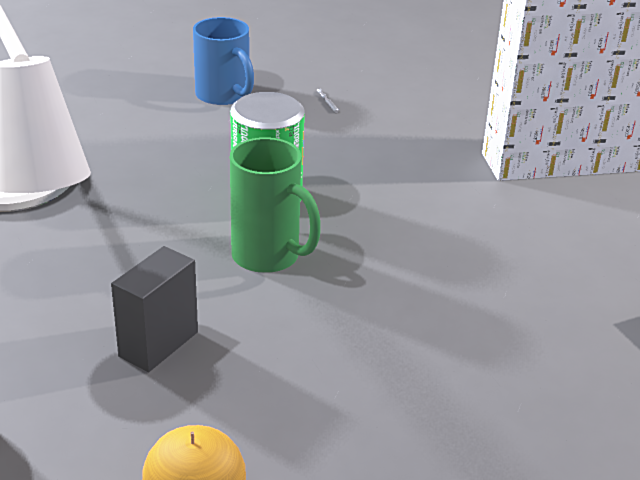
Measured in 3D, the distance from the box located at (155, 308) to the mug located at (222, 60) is 19 inches.
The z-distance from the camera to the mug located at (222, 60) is 49 inches.
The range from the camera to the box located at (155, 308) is 34 inches.
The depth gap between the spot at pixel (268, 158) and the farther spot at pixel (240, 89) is 10 inches.
